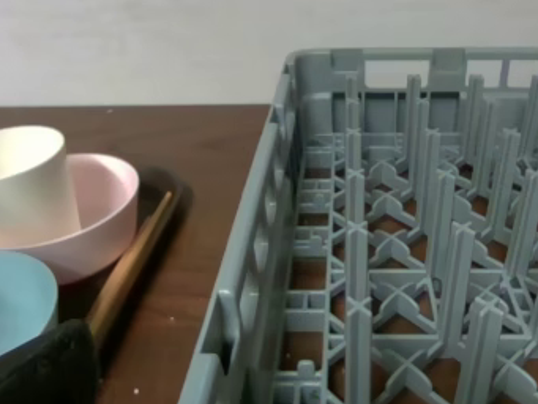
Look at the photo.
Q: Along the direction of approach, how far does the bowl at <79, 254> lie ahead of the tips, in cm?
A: 20.4
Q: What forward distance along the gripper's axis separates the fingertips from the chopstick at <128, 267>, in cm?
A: 21.0
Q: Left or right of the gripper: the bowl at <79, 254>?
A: left
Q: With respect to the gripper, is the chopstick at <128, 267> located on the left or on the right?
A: left
